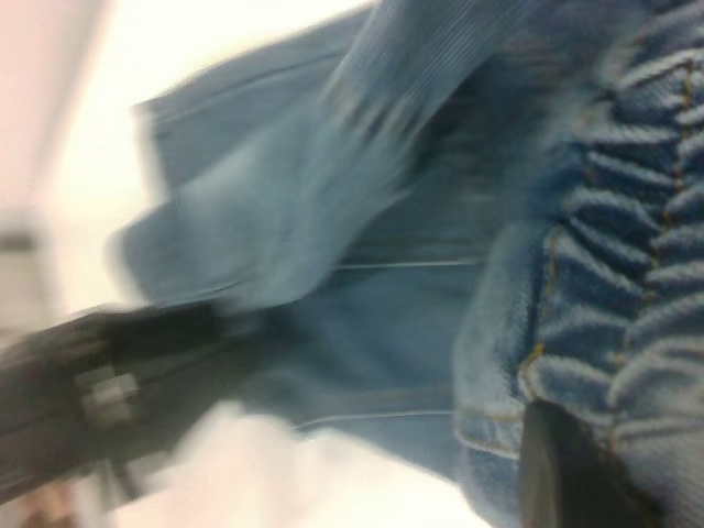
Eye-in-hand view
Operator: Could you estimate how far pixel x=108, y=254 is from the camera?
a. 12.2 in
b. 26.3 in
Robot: b
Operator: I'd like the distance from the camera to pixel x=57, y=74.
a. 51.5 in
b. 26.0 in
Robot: b
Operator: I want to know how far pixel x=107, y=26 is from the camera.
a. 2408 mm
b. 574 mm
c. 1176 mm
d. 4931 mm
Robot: b
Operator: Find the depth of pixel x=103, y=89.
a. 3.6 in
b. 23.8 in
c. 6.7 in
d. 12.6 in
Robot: b
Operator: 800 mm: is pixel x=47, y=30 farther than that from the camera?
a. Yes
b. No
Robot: b
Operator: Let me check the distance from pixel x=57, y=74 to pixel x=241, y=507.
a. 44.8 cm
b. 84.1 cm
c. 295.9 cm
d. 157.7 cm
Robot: a
